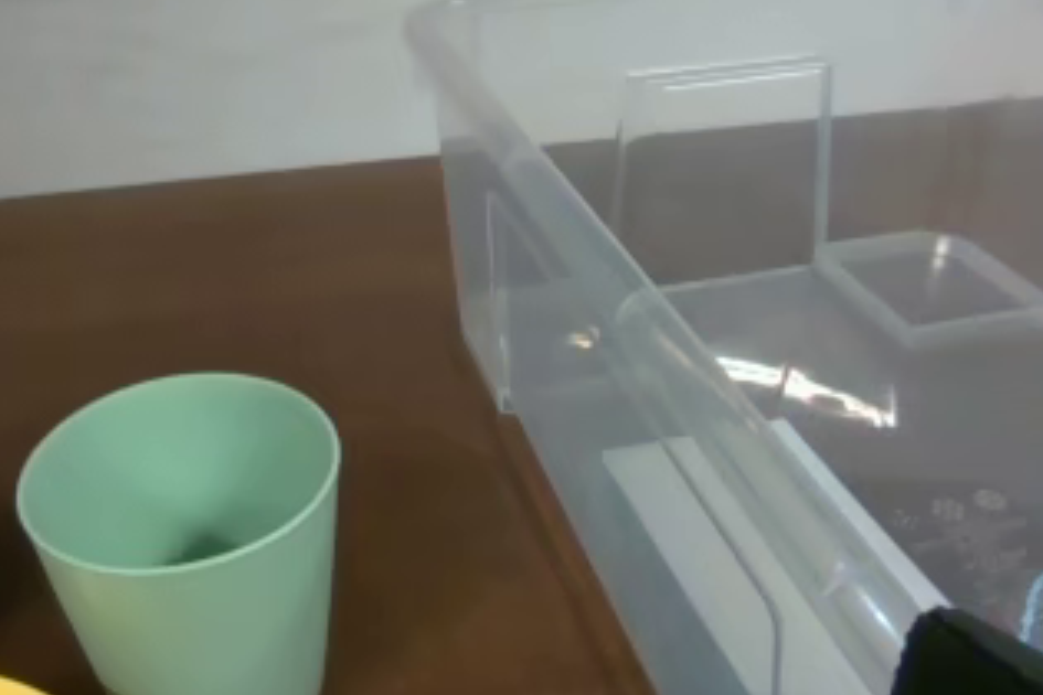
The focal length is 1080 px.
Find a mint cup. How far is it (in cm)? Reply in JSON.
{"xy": [180, 478], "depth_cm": 30.7}
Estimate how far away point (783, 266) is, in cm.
49.5
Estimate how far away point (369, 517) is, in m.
0.370
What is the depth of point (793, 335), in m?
0.451
